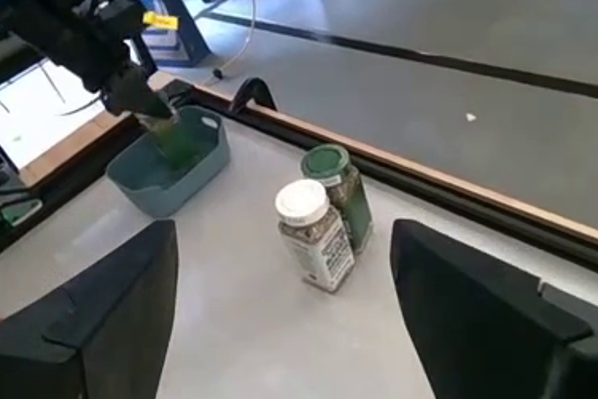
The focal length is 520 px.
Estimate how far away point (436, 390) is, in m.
0.088
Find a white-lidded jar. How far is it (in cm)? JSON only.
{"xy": [312, 228], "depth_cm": 43.7}
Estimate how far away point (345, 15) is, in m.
2.934
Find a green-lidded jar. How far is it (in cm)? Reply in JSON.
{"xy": [330, 167], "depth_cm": 46.6}
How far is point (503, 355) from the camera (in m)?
0.068
